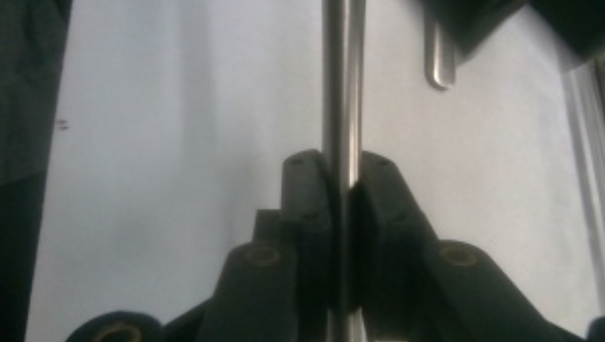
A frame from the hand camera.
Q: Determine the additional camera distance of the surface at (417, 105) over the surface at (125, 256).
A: 55 mm
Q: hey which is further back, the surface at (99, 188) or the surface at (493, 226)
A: the surface at (493, 226)
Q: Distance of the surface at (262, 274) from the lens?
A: 65 mm
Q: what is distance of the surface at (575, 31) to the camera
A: 89 mm
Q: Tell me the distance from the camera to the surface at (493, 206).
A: 177 mm
